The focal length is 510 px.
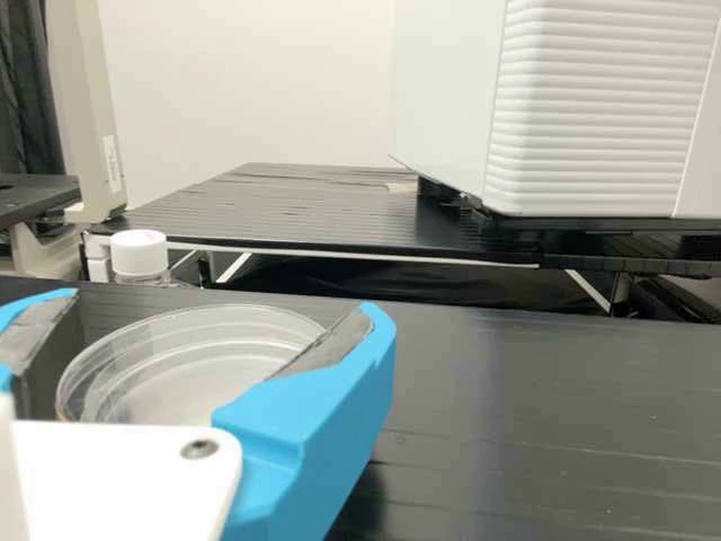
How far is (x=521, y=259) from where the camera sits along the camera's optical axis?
1.414ft

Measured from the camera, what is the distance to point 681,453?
170 mm

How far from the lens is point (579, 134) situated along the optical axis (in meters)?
0.338

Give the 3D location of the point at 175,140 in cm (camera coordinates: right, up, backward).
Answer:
(-40.2, 28.2, -110.5)

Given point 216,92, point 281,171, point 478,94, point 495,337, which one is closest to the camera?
point 495,337

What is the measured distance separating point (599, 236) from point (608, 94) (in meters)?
0.165

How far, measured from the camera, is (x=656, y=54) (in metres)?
0.321

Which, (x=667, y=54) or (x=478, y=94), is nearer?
(x=667, y=54)

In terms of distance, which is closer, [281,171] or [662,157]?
[662,157]

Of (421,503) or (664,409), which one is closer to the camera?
(421,503)

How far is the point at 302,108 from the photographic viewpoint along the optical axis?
3.467 ft

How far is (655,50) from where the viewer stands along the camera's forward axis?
0.319 meters

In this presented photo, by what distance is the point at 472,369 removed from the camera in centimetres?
22.0

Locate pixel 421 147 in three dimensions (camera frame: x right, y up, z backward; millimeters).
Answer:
(69, 138, -569)

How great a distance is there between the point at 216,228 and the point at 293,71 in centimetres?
66.5

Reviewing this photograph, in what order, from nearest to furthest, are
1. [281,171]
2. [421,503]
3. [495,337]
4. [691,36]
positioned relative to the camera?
1. [421,503]
2. [495,337]
3. [691,36]
4. [281,171]

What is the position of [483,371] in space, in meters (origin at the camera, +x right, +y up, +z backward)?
(0.053, -0.043, -0.219)

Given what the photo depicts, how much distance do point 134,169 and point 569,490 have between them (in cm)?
117.2

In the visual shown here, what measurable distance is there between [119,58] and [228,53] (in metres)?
0.233

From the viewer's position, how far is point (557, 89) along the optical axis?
0.327 m

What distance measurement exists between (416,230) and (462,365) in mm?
286

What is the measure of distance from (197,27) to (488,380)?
41.16 inches

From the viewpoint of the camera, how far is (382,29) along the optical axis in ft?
3.266
